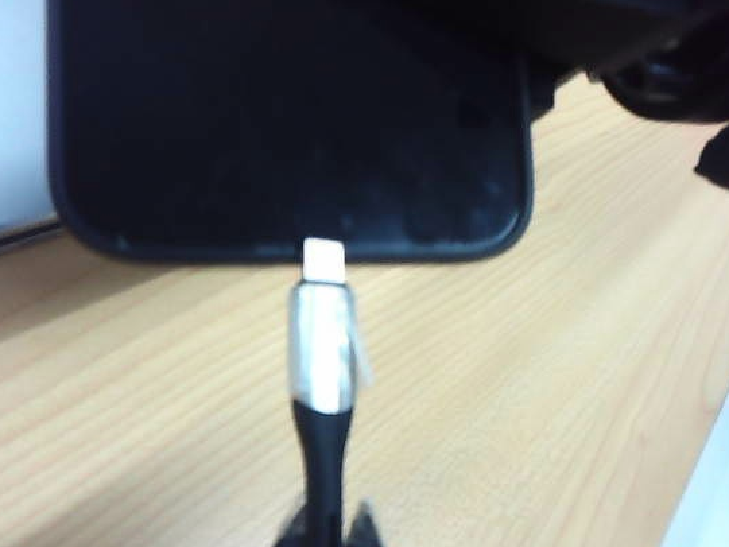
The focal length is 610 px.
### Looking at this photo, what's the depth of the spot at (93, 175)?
It's 8.7 cm away.

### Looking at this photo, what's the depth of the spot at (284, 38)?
It's 9.7 cm away.

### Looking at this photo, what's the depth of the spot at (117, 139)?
It's 8.8 cm away.

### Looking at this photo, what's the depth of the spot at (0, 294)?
It's 15.0 cm away.

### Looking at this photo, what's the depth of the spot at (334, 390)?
It's 8.4 cm away.

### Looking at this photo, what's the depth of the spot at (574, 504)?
It's 22.0 cm away.

